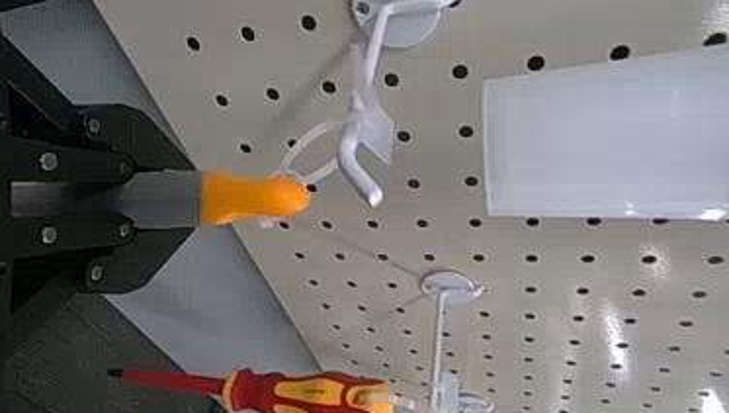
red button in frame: NO
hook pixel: (350, 159)
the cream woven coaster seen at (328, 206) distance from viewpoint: not in view
